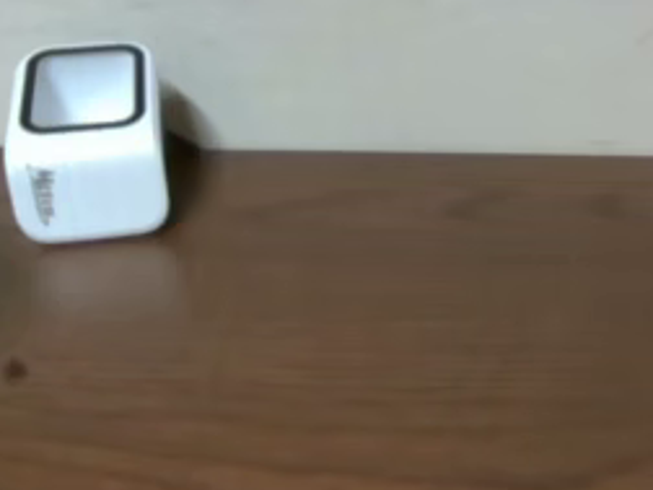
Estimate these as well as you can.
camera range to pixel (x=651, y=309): 0.42 meters
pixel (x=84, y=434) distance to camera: 0.37 meters
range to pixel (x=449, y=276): 0.46 meters
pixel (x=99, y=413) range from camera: 0.38 meters
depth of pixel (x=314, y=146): 0.61 meters
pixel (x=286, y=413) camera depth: 0.37 meters
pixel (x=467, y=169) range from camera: 0.57 meters
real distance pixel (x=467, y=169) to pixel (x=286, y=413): 0.26 meters
